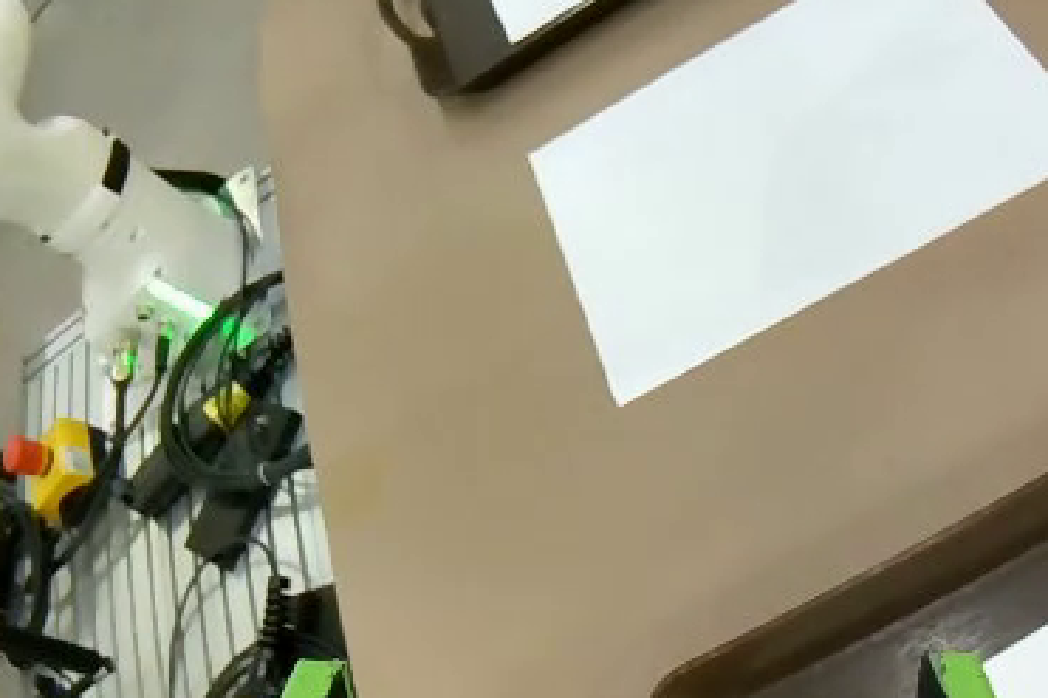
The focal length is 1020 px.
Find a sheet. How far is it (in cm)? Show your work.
Pixel: (879, 114)
Endpoints: (575, 279), (1013, 38)
Span in pixels = sqrt((1013 - 575)^2 + (279 - 38)^2) = 500 px
Actual span: about 29.4 cm
Depth = focal length * actual span / span in pixels = 1020 * 29.4 / 500 = 60.0 cm
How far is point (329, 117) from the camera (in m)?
0.790
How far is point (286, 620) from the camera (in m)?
0.730
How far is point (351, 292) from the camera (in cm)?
68.2
